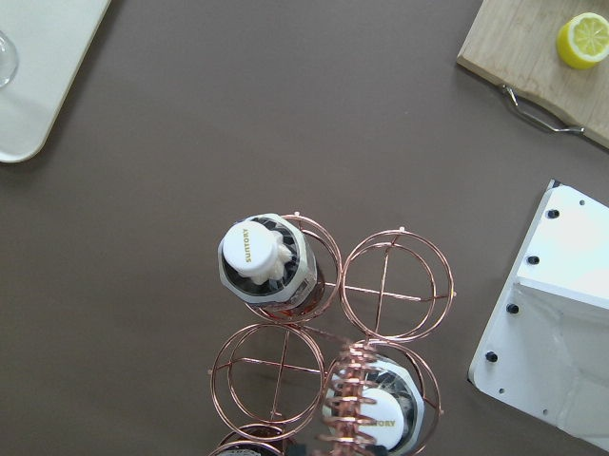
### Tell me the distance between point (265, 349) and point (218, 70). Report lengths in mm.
309 mm.

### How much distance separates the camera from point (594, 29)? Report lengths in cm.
50.5 cm.

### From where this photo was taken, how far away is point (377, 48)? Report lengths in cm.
51.1 cm.

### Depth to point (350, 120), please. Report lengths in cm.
50.3 cm.

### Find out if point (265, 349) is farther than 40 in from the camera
No.

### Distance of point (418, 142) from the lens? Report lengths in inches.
20.1 in.

